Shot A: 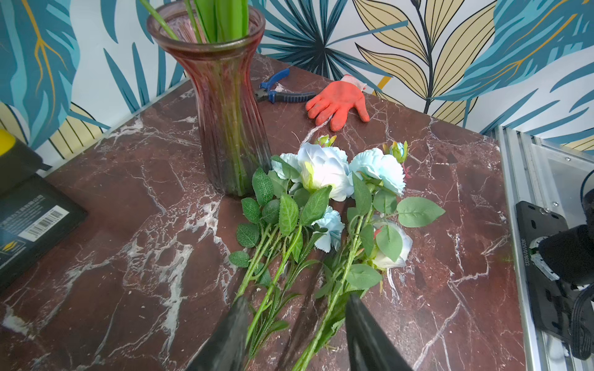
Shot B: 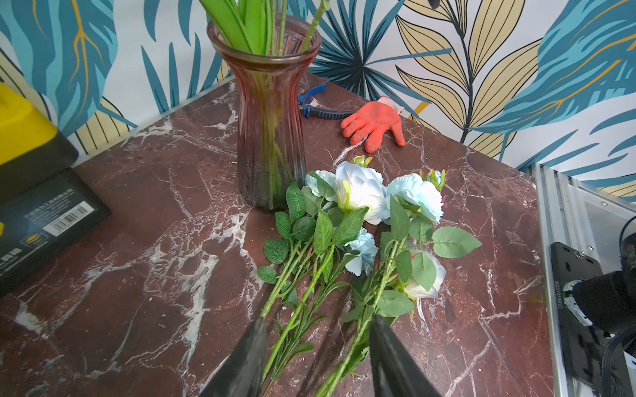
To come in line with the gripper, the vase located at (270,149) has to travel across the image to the right.
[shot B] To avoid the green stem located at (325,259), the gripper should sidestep left.
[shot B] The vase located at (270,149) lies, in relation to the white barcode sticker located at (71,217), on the right side of it in the image.
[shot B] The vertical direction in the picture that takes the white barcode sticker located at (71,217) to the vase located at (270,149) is up.
